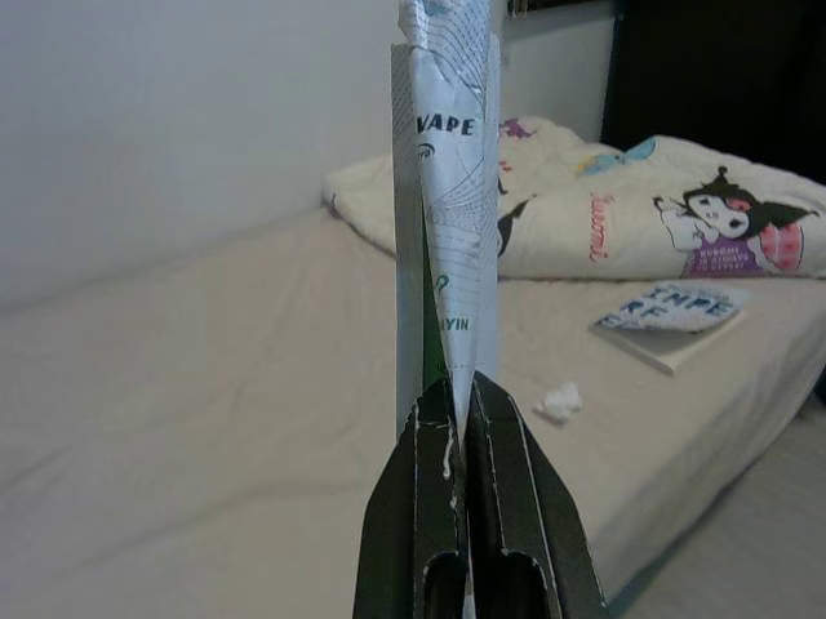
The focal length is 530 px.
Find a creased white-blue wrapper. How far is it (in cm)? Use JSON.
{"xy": [445, 70], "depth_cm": 10.6}
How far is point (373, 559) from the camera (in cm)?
6.7
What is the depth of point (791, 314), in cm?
82.0
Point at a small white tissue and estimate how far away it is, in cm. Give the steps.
Pixel: (560, 402)
Edges: (549, 392), (572, 415)
Apparent span = sqrt((572 - 549)**2 + (415 - 392)**2) = 33 px
Actual span ~ 4.1 cm
Depth = focal length * actual span / apparent span = 530 * 4.1 / 33 = 65.8 cm
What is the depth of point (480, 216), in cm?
10.7
